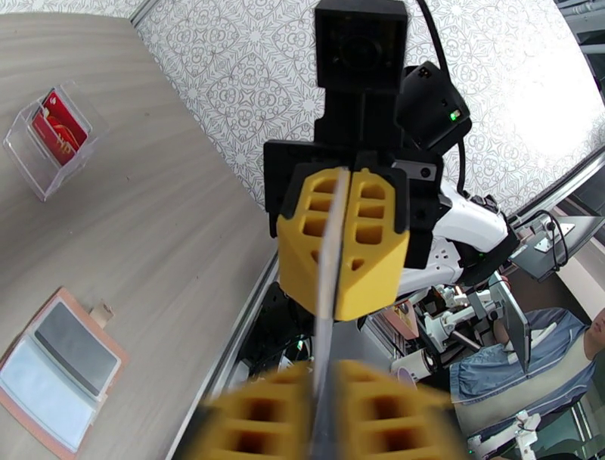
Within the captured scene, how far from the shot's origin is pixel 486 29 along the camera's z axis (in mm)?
530

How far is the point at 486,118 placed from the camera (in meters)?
0.620

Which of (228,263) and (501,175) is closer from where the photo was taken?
(228,263)

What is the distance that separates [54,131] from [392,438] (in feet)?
1.403

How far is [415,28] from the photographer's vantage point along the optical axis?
0.566 m

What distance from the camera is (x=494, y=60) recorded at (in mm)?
558

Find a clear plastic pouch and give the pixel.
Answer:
[45,174]

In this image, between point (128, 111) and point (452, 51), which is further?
point (452, 51)

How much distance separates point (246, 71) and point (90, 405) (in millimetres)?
702

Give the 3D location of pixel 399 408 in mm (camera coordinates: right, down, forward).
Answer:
(20, 41, 60)

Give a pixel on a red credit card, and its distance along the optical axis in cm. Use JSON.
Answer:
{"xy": [57, 132], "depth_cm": 27.5}

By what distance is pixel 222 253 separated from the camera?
1.798ft

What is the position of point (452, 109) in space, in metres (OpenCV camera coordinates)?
(0.102, -0.083, 0.202)

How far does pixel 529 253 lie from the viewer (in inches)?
25.20

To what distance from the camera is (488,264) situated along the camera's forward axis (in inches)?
15.78

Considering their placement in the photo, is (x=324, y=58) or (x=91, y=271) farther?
(x=91, y=271)

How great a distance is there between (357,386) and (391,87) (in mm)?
123

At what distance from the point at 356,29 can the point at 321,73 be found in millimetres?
27

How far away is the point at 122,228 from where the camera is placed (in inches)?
14.64
